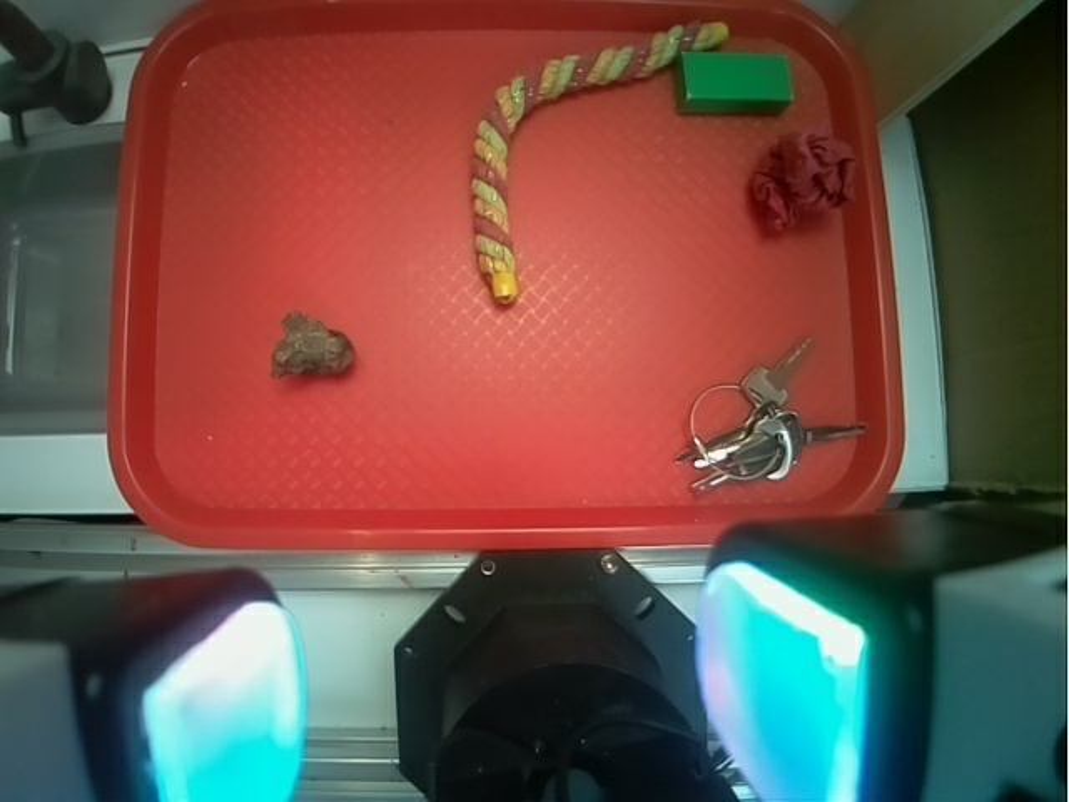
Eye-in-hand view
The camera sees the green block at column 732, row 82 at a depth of eleven inches.
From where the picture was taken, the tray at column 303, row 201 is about eleven inches away.
